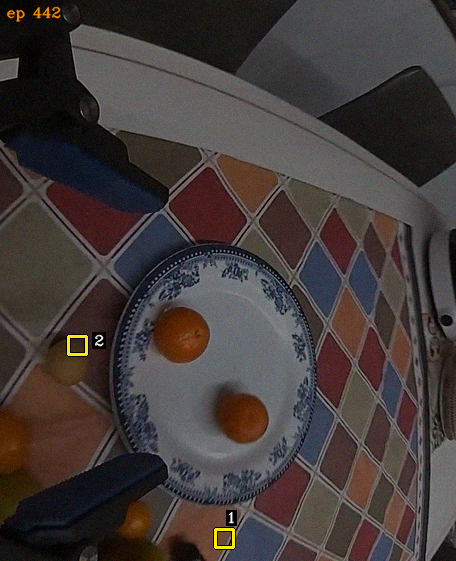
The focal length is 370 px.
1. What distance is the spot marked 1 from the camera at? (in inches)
10.5 in
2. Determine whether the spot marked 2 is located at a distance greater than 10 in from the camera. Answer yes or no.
no
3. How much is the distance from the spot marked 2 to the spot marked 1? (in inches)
8.4 in
